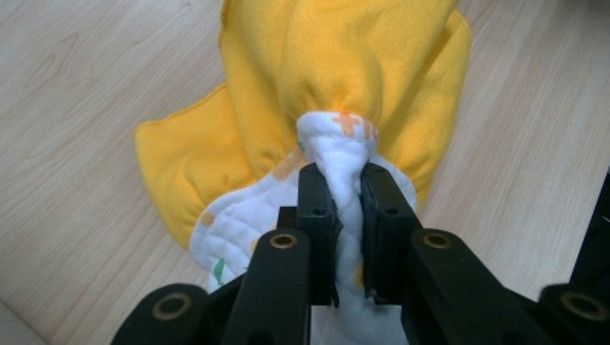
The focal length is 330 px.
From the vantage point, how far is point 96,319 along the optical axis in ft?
0.675

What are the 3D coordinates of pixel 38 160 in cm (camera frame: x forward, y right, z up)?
(24.0, -19.4, 0.9)

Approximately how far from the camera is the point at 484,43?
0.259m

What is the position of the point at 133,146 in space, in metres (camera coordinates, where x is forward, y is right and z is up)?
(0.241, -0.125, 0.019)

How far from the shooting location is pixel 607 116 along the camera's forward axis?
237 mm

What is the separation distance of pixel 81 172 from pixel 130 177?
0.037 m

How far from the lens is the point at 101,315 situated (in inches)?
8.13

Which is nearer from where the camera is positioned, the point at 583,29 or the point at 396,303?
the point at 396,303

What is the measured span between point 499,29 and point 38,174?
14.50 inches

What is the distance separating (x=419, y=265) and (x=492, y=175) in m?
0.192

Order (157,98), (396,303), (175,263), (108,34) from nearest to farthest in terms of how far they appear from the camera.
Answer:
(396,303) → (175,263) → (157,98) → (108,34)

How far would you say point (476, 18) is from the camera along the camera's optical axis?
26.7 centimetres

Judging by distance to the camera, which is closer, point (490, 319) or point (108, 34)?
point (490, 319)

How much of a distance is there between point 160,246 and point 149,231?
13mm

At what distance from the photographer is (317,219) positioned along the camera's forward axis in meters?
0.076

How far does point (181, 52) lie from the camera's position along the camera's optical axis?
265mm

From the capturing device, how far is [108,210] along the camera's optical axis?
227mm
